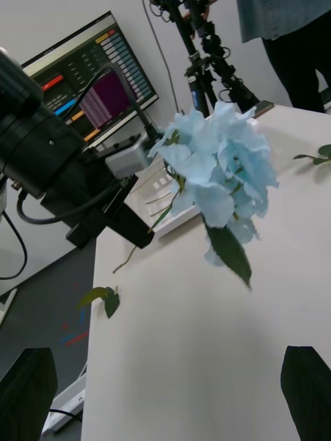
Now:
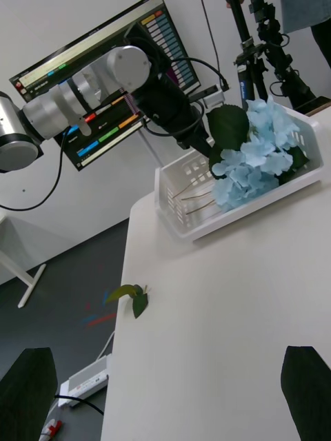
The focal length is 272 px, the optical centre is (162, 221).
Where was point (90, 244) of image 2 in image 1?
[63, 263]
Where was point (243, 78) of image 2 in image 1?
[194, 88]
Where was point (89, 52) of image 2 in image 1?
[45, 70]
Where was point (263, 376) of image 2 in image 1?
[226, 347]
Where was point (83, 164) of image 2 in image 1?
hidden
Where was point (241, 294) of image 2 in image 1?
[204, 280]
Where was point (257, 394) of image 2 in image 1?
[222, 364]
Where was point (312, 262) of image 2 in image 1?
[262, 243]
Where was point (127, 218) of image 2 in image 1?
hidden
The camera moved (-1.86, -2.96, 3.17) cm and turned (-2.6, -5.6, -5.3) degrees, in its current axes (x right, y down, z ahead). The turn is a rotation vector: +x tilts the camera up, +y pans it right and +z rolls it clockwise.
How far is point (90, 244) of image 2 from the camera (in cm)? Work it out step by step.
Match in image 1: (63, 263)
Lens distortion: small
With the camera's turn undone = (63, 263) rotated by (2.6, 5.6, 5.3) degrees = (90, 242)
Disparity in y = 242 - 244 = -2 px, too small to triangulate
Depth: about 284.6 cm
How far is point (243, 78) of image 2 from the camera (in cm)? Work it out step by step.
Match in image 1: (194, 88)
Lens distortion: small
With the camera's turn undone = (194, 88) rotated by (2.6, 5.6, 5.3) degrees = (236, 75)
Disparity in x = 236 - 243 = -7 px, too small to triangulate
Depth: about 97.7 cm
